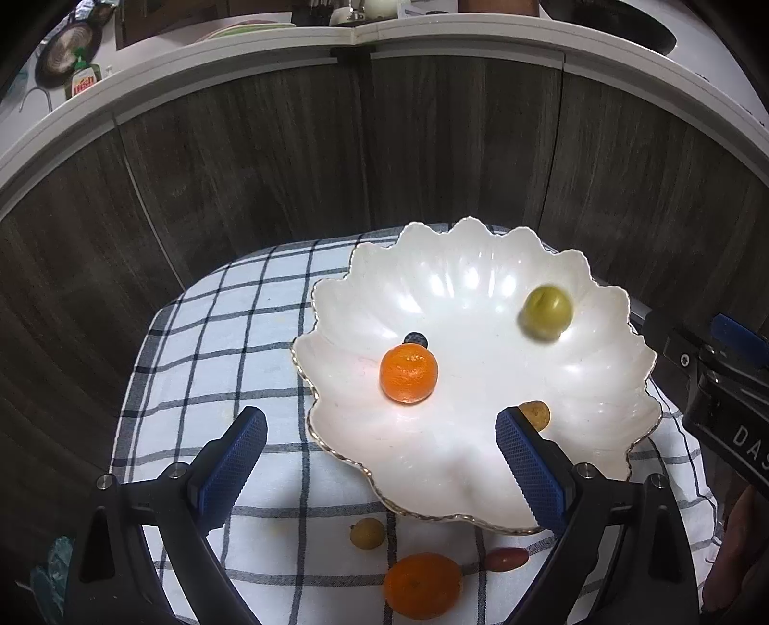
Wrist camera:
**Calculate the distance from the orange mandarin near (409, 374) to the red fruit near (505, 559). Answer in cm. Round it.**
15 centimeters

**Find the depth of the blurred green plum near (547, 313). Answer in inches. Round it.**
9 inches

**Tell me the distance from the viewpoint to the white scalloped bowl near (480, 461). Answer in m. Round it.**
0.19 meters

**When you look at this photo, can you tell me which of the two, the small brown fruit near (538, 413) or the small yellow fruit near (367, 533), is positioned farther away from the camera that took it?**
The small brown fruit

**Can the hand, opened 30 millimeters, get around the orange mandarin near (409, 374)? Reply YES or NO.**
NO

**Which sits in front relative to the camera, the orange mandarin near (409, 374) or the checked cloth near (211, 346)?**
The orange mandarin

